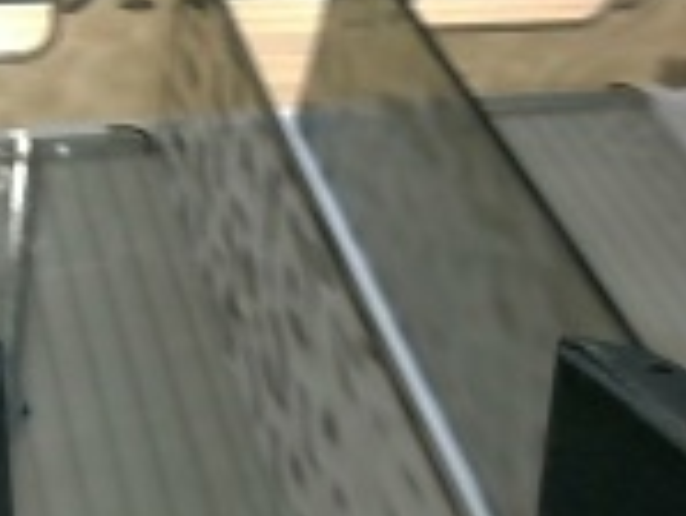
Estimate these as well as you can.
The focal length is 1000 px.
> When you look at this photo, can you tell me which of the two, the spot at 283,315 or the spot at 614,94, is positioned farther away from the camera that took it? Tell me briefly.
the spot at 614,94
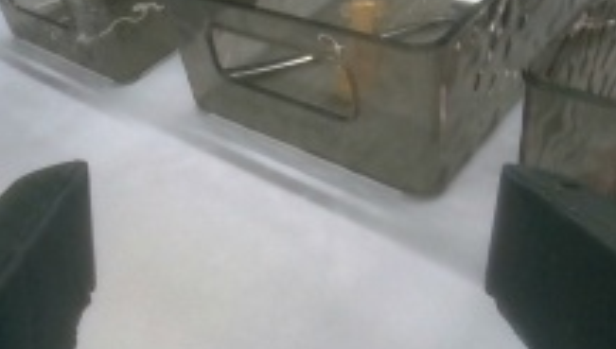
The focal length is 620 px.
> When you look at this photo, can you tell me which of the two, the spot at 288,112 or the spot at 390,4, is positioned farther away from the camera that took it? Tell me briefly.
the spot at 390,4
